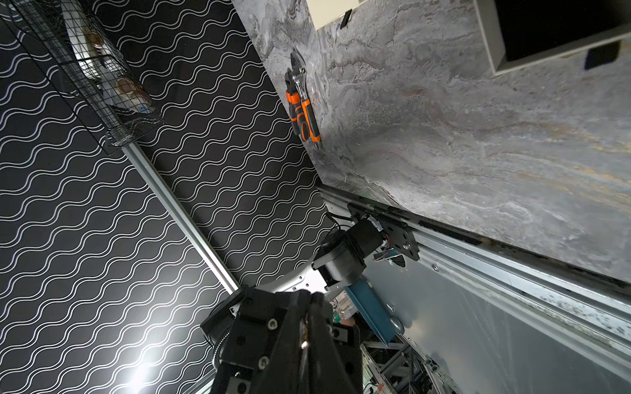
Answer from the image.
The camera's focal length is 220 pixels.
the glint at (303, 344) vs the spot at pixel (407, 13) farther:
The spot at pixel (407, 13).
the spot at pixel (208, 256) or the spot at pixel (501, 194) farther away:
The spot at pixel (208, 256).
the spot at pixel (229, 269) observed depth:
68.9 cm.
